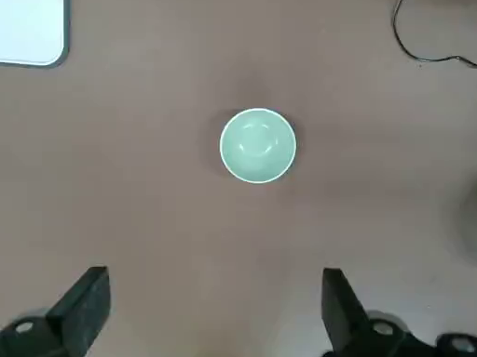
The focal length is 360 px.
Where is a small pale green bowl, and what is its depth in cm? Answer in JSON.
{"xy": [257, 142], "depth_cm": 61.1}
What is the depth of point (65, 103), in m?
0.612
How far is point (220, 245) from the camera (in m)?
0.661
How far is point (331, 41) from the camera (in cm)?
59.3
